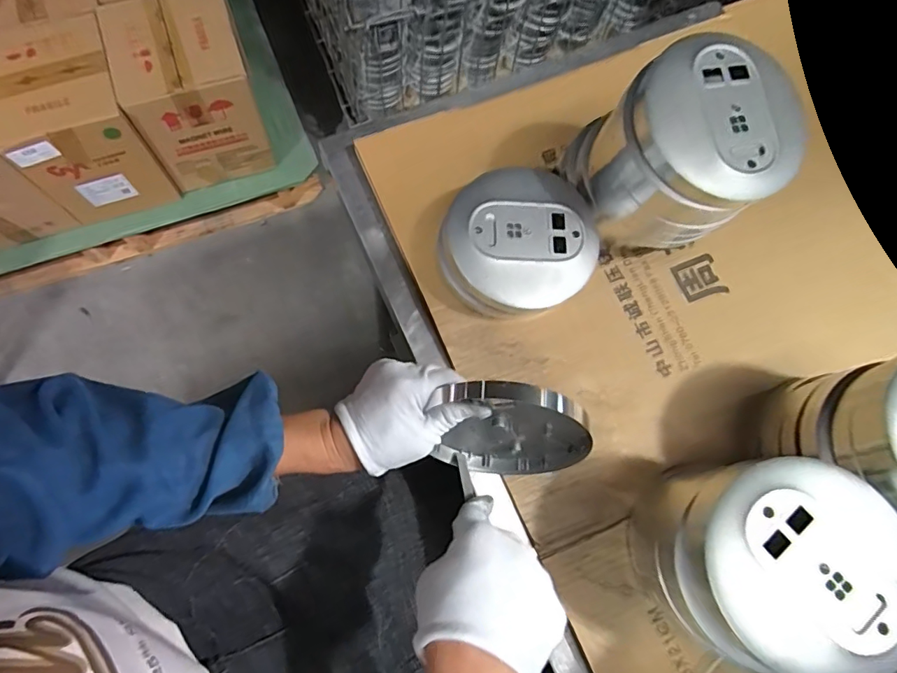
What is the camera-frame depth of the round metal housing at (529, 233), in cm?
45.0
